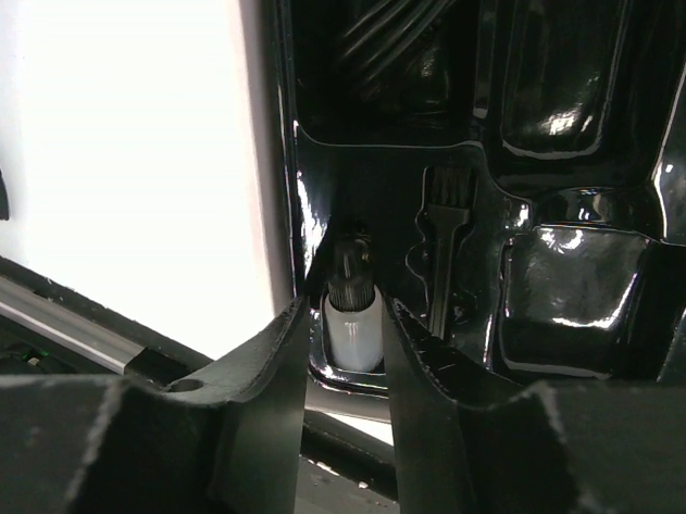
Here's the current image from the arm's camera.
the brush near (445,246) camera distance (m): 0.14
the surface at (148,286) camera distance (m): 0.26
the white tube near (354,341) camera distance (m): 0.16
